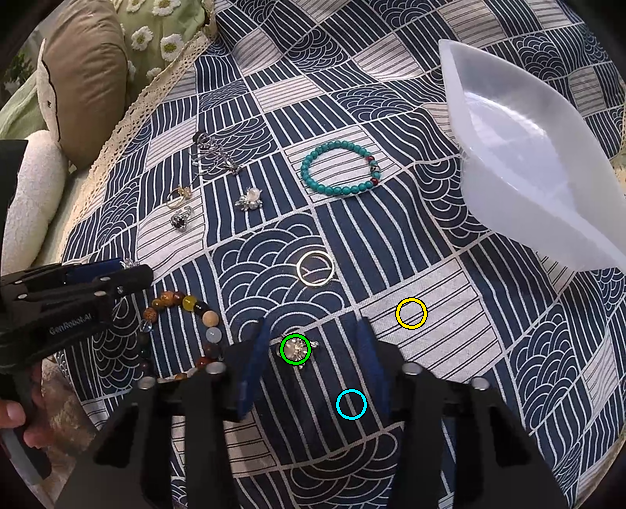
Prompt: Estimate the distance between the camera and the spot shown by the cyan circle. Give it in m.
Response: 0.110

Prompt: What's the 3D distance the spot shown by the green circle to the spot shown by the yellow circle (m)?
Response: 0.067

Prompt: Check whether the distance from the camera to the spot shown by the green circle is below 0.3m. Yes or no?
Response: yes

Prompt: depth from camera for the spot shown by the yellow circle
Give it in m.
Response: 0.125

